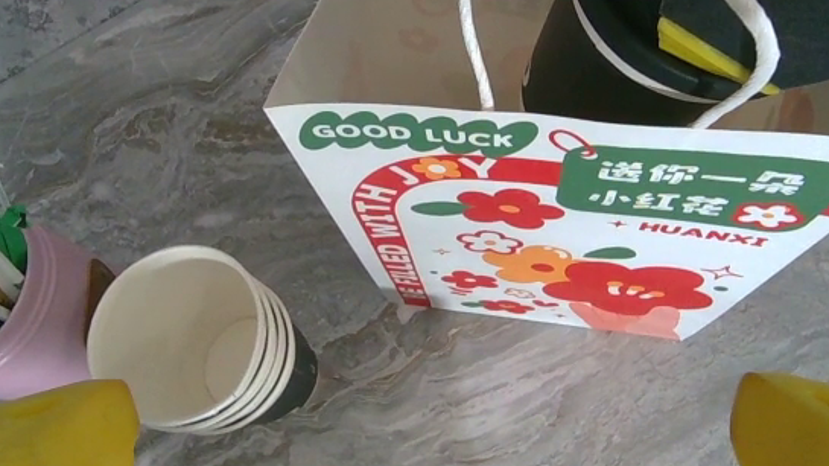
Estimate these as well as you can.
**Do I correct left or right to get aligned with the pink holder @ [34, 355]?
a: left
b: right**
a

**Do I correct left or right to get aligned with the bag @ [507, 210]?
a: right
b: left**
a

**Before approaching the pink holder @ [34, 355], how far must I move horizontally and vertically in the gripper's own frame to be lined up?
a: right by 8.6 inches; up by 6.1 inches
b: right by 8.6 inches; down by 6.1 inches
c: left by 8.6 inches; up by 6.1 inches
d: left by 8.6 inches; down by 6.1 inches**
d

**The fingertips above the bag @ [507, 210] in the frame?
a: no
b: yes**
a

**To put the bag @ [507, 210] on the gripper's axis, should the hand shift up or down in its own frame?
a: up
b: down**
b

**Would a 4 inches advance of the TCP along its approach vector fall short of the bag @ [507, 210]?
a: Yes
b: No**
a

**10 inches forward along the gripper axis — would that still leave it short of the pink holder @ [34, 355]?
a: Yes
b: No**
b

